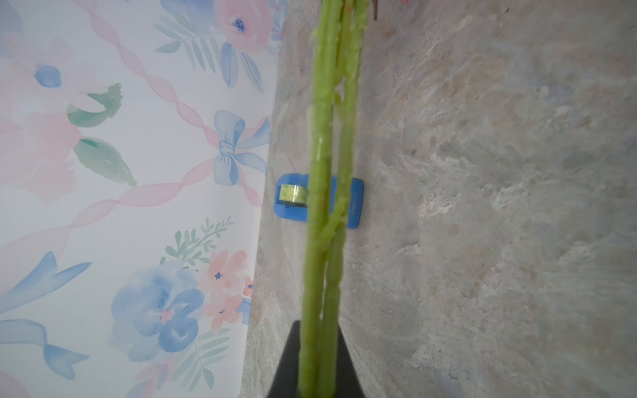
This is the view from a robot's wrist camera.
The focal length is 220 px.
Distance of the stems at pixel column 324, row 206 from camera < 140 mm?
yep
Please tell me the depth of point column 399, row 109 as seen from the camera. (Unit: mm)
approximately 216 mm
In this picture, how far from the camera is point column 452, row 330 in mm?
approximately 155 mm
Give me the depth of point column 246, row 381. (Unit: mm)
approximately 402 mm
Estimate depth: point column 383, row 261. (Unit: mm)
approximately 208 mm
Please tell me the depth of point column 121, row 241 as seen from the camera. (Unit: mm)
approximately 357 mm
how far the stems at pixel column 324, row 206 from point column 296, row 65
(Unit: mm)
approximately 423 mm
